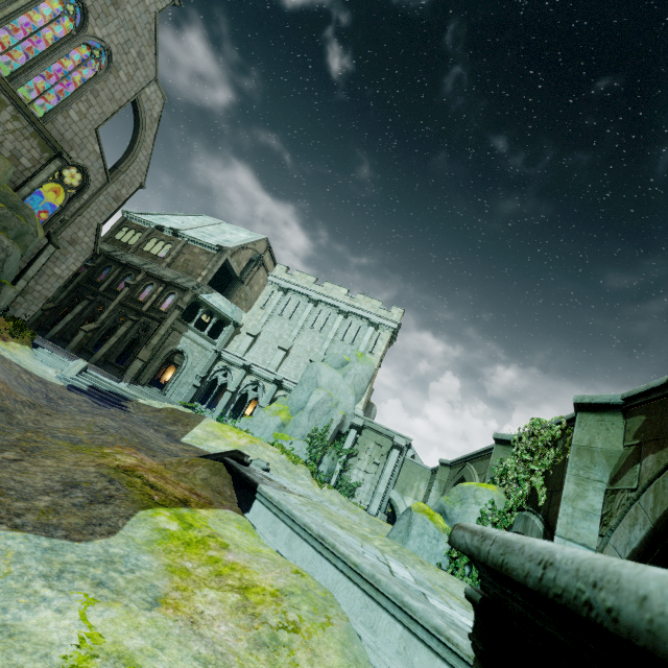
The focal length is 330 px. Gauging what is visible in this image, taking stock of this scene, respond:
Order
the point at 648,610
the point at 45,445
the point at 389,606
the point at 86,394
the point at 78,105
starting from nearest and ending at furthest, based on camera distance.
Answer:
the point at 648,610, the point at 389,606, the point at 45,445, the point at 86,394, the point at 78,105

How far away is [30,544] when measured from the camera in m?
3.97

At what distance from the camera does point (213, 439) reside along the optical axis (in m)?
18.4

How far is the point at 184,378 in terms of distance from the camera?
93.9ft

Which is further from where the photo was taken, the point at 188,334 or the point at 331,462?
the point at 188,334

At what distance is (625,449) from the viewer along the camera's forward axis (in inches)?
251

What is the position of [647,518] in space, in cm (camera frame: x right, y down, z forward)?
(482, 283, 513)

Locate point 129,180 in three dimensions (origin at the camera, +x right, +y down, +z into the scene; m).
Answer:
(-15.96, -12.04, 26.12)

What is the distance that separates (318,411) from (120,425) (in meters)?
14.0

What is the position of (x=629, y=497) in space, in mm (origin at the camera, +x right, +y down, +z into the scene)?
(5156, 2846, 5820)

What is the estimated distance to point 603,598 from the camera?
1.11 feet

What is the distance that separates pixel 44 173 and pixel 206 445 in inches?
768

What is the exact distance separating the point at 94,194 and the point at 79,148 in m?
2.97

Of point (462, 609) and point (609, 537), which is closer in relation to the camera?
point (609, 537)

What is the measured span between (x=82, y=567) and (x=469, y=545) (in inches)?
202

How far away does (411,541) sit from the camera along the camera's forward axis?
9875mm

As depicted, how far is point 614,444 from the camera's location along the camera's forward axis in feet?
21.8

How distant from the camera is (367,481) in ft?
81.3

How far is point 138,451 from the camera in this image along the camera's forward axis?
10047 millimetres

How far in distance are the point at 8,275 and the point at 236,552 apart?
21360 millimetres

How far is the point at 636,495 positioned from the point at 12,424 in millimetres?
14578

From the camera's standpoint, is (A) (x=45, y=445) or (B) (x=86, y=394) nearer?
(A) (x=45, y=445)

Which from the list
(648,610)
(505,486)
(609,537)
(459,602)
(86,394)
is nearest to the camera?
(648,610)
